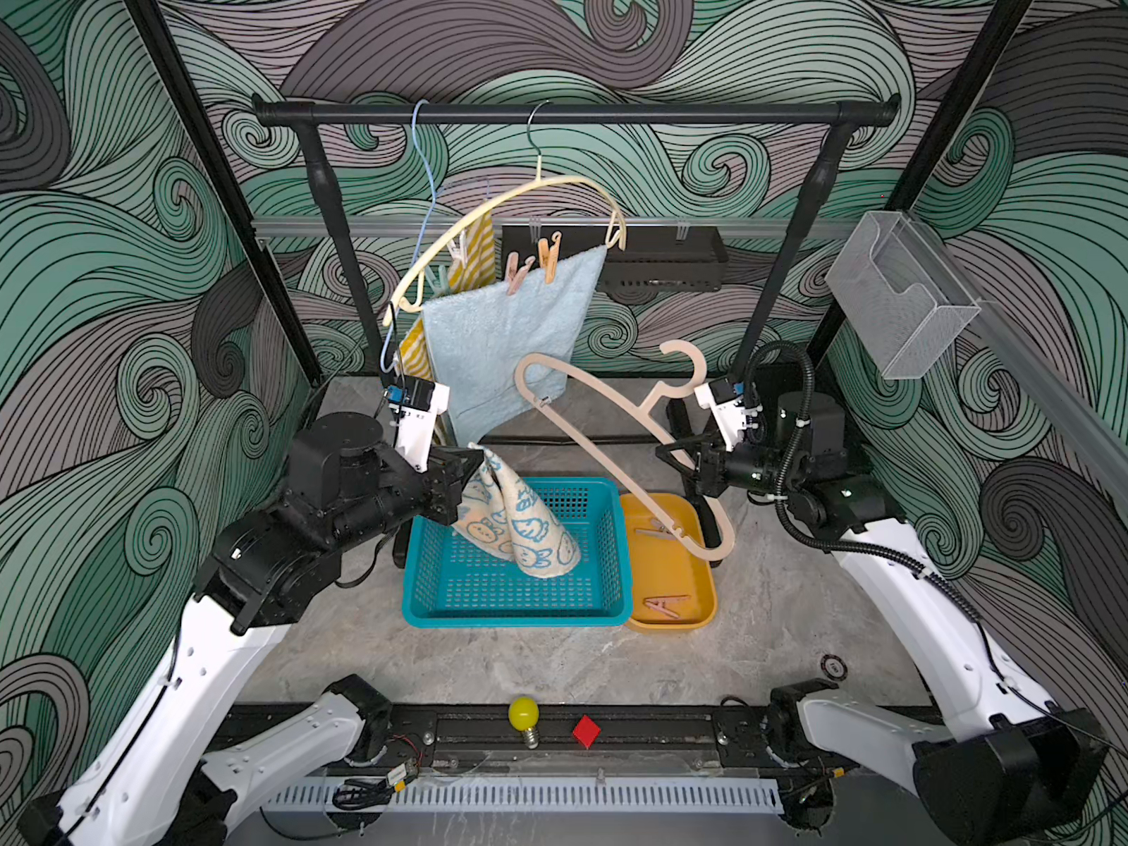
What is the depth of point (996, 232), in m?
0.756
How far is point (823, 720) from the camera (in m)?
0.603
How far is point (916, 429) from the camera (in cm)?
91.8
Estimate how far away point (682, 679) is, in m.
0.807
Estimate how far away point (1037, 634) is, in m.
0.700
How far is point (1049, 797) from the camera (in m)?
0.401
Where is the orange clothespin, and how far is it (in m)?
(548, 256), 0.670 m
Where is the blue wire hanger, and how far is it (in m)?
(385, 347), 0.561 m
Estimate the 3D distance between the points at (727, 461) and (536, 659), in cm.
45.2
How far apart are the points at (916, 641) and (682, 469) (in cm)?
30.5
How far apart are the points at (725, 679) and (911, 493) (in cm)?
48.8
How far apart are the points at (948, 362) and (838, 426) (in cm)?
46.5
